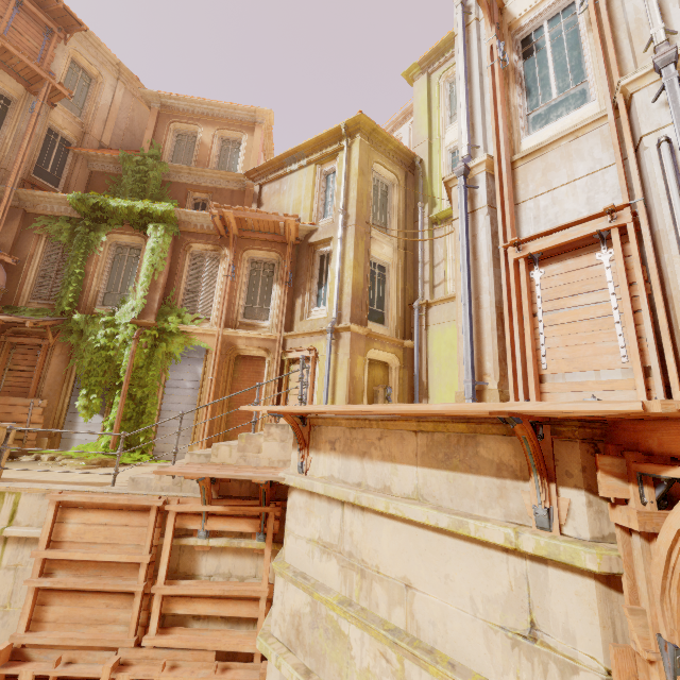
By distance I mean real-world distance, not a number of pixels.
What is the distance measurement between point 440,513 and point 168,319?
1170cm

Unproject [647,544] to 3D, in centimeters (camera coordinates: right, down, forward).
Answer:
(202, 135, 224)

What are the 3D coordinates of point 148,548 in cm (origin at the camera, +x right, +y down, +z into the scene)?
(-324, 353, 575)

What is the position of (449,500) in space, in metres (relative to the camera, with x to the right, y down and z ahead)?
(1.11, 1.62, 3.42)

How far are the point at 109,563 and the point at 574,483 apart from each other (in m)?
7.04

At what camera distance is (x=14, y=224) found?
12.4 m

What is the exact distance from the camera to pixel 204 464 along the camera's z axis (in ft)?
20.2

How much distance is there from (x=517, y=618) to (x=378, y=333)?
942 cm

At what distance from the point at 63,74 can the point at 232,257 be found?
40.2ft

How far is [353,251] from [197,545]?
376 inches

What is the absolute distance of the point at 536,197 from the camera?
568 cm

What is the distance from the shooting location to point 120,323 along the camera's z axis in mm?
11992

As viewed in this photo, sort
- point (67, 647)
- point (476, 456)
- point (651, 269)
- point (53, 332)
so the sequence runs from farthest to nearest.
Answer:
point (53, 332)
point (67, 647)
point (651, 269)
point (476, 456)

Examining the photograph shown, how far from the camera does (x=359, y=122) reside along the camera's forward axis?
13133 mm

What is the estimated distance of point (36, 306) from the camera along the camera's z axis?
484 inches

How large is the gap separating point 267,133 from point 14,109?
1059cm

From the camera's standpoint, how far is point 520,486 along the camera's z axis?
2.99 metres

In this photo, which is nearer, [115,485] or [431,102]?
[115,485]

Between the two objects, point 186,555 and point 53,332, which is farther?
point 53,332

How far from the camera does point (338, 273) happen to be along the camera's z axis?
468 inches

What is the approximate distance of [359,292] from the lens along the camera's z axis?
11867mm

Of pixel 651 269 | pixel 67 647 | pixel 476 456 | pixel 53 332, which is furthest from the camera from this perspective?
pixel 53 332

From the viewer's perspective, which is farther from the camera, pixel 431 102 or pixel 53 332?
pixel 431 102
